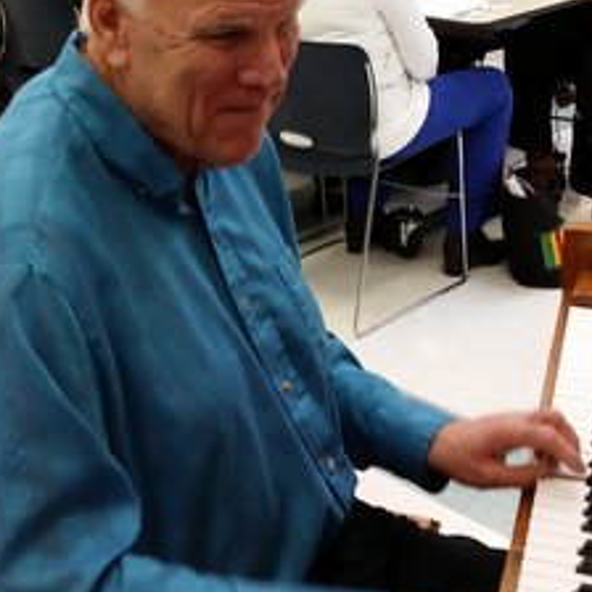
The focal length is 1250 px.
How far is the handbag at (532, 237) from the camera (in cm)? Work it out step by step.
Edge pixels: (520, 173), (520, 285)
Real size: about 31.1 cm
Size in the image = 285 - 173 = 112 px
Distance = focal length * real size / size in the image = 1250 * 31.1 / 112 = 347.1 cm
